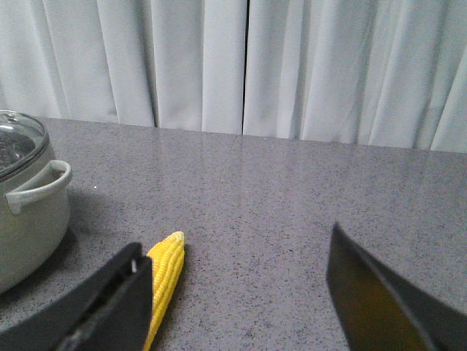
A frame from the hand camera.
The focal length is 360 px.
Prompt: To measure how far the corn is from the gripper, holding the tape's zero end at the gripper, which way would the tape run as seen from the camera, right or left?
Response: left

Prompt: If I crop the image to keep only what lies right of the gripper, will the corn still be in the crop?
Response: no

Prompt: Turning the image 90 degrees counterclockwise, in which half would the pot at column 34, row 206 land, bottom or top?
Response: bottom

